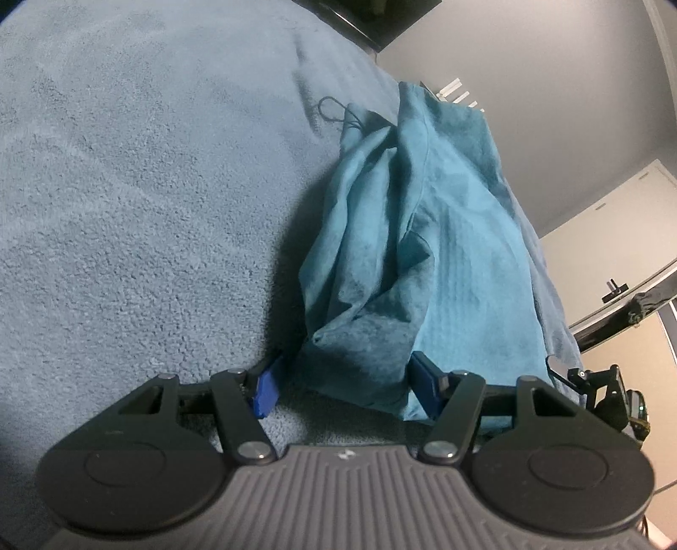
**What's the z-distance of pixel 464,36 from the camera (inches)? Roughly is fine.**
50 in

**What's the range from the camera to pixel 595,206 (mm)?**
2061 mm

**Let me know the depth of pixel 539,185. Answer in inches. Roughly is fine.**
80 in

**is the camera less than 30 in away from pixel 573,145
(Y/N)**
N

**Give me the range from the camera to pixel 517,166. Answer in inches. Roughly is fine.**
75 in

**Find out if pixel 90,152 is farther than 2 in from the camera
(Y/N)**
Y

